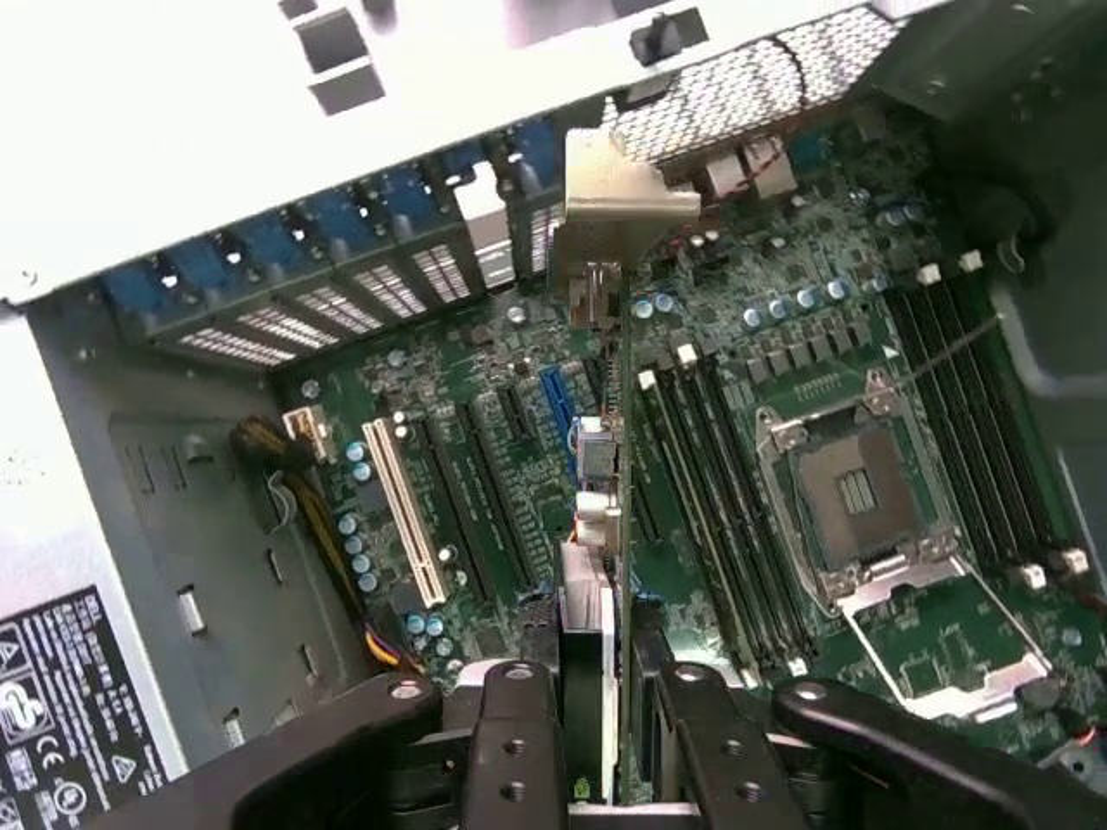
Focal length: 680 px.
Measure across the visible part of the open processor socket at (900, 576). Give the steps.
Real size ≈ 13.8 cm
Opposite edges: (811, 415), (979, 720)
Apparent size = √((979 - 811)² + (720 - 415)²) = 348 px
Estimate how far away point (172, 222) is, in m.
0.163
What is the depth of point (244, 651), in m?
0.213
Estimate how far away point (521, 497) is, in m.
0.311
